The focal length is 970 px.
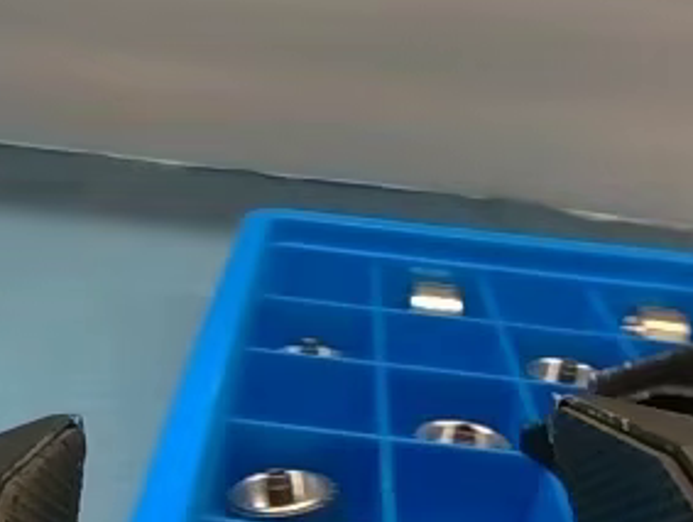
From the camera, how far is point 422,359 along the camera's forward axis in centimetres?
37.4

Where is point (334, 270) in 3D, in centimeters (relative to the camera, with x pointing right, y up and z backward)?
(-0.6, -0.5, -41.8)

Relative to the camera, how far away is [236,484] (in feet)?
0.899

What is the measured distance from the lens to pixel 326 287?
41.3 centimetres

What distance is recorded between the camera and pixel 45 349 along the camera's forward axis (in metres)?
0.391

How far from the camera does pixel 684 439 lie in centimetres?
8.8

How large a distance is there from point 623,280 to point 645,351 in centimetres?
6.2

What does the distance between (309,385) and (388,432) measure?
3.7 cm

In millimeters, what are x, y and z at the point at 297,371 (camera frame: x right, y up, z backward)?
(-17, -36, -315)

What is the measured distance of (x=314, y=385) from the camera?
31.6cm

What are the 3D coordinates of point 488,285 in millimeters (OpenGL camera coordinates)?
(59, -11, -421)

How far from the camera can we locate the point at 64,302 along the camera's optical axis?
43.8cm

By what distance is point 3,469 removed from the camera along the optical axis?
8.2cm

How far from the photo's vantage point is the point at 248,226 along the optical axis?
404mm

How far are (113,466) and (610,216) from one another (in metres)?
0.472
